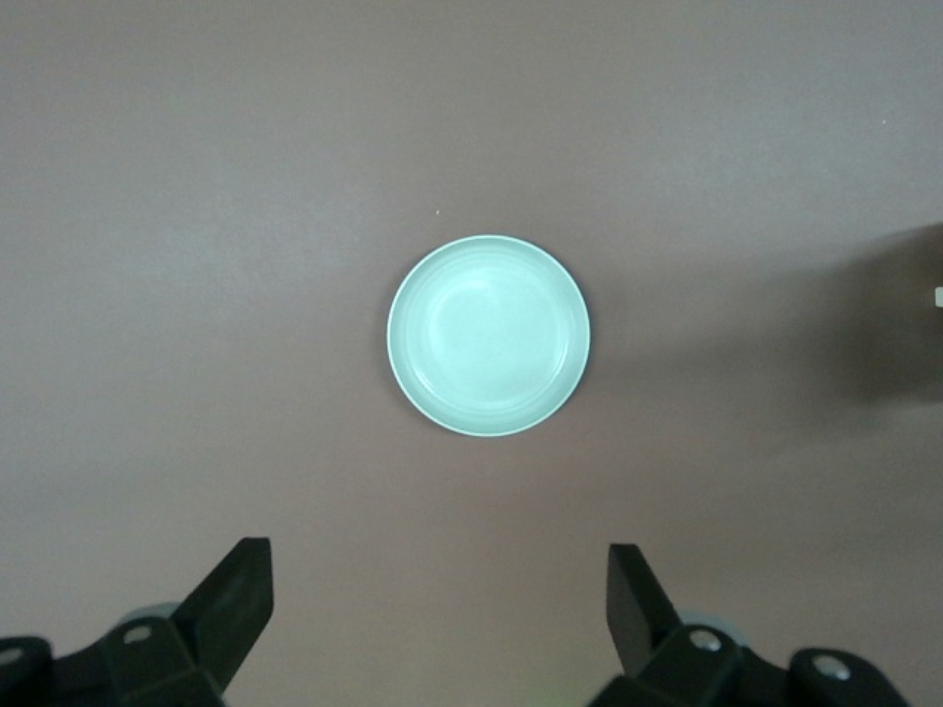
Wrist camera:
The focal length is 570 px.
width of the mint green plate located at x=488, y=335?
roughly 188 mm

